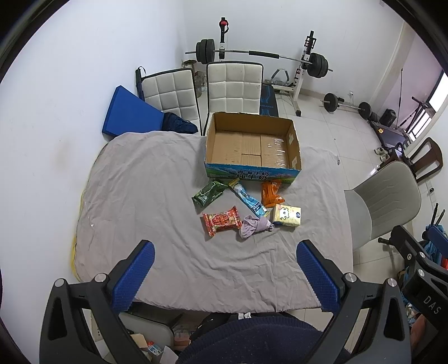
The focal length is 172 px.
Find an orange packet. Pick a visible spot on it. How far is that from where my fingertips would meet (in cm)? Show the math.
Where the fingertips would meet: at (226, 233), depth ≈ 13.1 cm
Orange packet: at (271, 193), depth ≈ 53.4 cm
Ahead = object depth - fingertip depth = 53.4 - 13.1 = 40.3 cm
Right of the fingertips ≈ 14.1 cm
Down from the fingertips ≈ -2.1 cm
Straight-line distance = √(ahead² + right² + down²) = √(40.3² + 14.1² + (-2.1)²) = 42.7 cm
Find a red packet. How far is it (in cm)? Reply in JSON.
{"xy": [221, 221], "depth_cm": 49.7}
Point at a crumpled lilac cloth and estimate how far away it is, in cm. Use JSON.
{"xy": [254, 226], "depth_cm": 48.1}
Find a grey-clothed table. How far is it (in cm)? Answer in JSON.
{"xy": [140, 196], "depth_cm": 53.9}
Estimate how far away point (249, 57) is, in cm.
179.8
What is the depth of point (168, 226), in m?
0.50
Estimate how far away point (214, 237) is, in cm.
48.8
